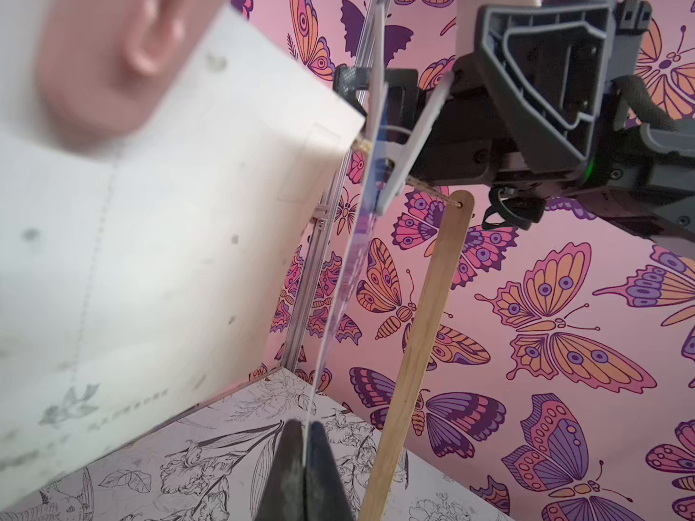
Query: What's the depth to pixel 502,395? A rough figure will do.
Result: Close to 26 inches.
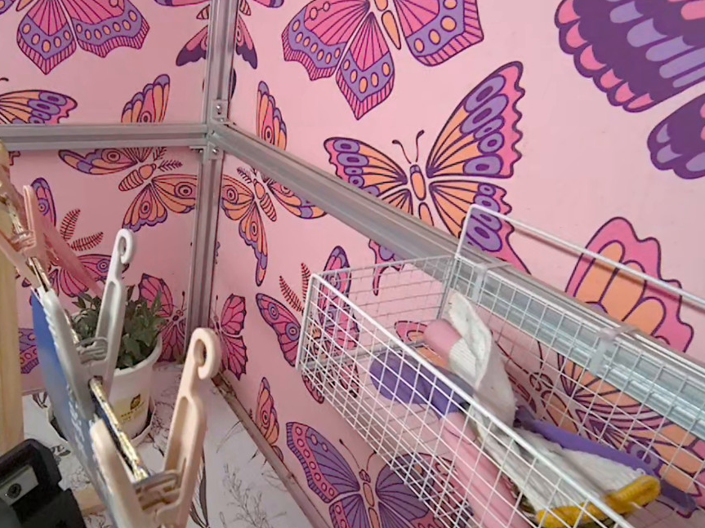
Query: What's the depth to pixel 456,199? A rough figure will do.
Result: Close to 22 inches.
